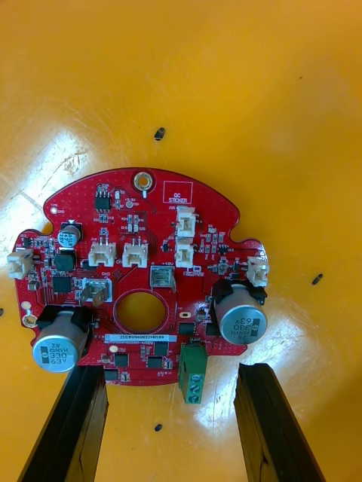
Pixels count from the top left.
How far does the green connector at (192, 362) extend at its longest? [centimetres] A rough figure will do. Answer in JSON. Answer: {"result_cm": 2}
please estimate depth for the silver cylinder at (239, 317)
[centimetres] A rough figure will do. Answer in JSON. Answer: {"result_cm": 10}
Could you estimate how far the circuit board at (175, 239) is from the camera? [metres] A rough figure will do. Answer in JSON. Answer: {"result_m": 0.10}
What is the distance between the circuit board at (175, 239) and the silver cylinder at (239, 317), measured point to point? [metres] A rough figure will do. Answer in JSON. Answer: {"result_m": 0.03}
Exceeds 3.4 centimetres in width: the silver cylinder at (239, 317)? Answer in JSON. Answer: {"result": false}
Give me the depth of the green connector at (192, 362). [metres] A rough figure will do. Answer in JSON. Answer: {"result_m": 0.11}
